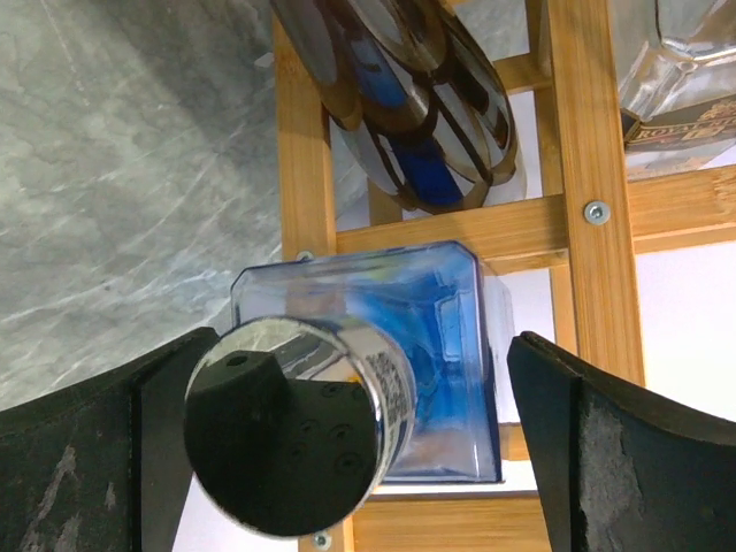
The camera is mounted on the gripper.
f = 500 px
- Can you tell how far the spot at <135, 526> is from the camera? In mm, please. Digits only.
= 100
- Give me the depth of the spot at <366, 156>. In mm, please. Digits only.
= 198
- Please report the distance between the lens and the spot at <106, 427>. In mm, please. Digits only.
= 90
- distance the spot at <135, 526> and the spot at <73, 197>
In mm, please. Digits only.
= 143
